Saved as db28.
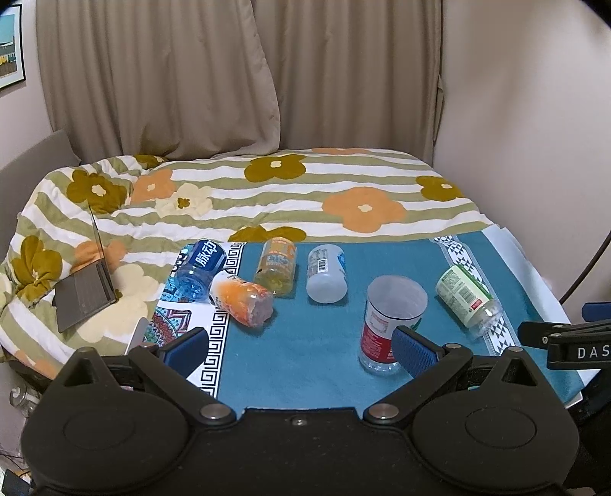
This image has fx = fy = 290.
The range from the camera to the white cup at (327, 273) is 391 millimetres.
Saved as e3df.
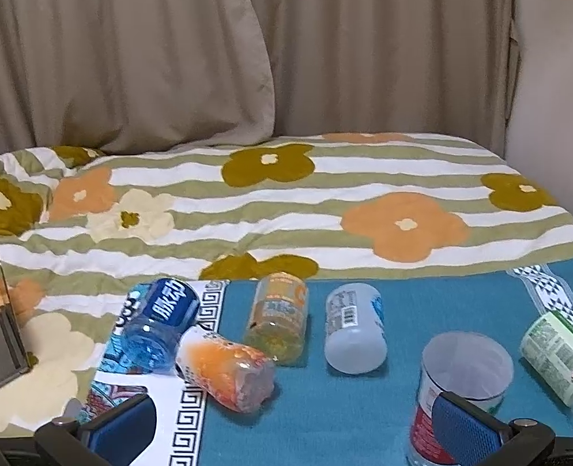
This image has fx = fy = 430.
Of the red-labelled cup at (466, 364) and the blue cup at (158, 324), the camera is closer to the red-labelled cup.
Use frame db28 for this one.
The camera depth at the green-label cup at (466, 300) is 354 millimetres.
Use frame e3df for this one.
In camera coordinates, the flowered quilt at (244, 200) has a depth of 1081 millimetres.
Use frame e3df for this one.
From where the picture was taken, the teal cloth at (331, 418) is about 356 millimetres away.
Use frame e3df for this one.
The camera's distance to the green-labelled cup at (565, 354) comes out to 329 millimetres.
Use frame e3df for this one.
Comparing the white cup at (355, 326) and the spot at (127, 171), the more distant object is the spot at (127, 171).
